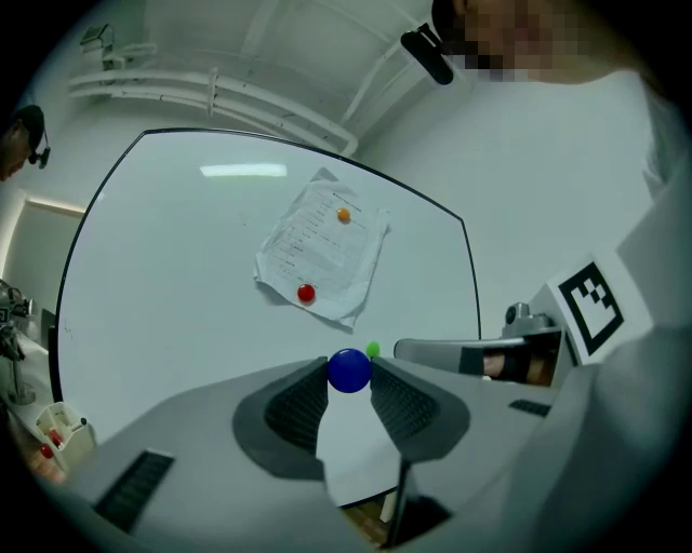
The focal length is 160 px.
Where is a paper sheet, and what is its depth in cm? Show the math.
Pixel: (318, 251)
Edge pixels: (281, 218), (371, 277)
Size in the image = √((371 − 281)² + (277 − 218)²) = 108 px
Physical size ≈ 20.7 cm
Distance = focal length × physical size ÷ size in the image = 160 × 20.7 ÷ 108 = 30.7 cm
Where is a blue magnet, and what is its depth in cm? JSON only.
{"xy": [349, 372], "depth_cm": 11.0}
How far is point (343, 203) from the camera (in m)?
0.353
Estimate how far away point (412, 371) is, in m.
0.085
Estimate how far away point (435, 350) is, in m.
0.109
